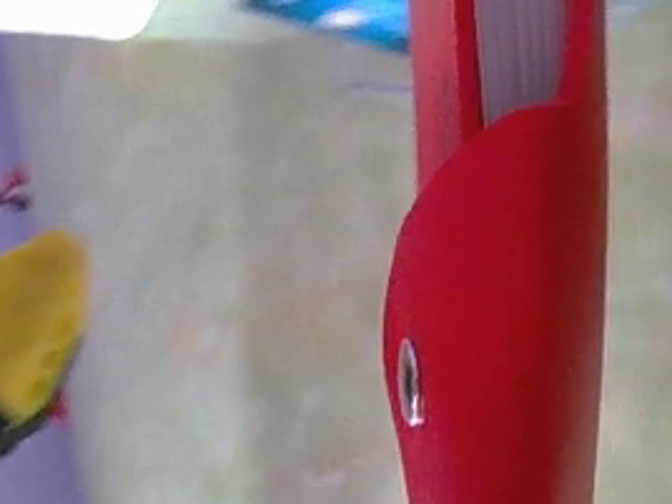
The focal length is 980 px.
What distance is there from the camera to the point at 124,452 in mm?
609

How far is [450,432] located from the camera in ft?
0.289

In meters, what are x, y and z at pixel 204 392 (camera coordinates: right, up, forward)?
(-0.060, -0.067, 0.477)

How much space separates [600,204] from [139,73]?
455 mm

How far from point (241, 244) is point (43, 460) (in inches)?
17.76

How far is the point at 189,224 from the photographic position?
1.552ft

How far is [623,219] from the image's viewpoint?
8.69 inches

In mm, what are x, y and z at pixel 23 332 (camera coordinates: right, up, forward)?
(-103, -27, 352)

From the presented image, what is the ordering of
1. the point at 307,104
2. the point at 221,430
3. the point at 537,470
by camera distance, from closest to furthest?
the point at 537,470 < the point at 307,104 < the point at 221,430

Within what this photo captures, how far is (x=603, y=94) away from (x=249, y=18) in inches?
12.68

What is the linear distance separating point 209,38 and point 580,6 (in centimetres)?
36.1

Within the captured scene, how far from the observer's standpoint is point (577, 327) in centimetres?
8.5

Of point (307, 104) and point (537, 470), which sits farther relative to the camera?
point (307, 104)

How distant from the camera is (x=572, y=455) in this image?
0.280 ft

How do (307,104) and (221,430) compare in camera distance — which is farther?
(221,430)

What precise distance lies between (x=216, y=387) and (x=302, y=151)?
14.5 centimetres

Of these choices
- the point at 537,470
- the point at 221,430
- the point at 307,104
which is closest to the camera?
the point at 537,470

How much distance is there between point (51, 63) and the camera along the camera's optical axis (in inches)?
26.24

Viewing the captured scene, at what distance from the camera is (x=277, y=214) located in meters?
0.388

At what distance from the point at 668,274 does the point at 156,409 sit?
1.265ft

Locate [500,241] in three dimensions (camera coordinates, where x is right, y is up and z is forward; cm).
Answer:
(1.4, 0.1, 8.5)

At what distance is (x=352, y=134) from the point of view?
0.330m
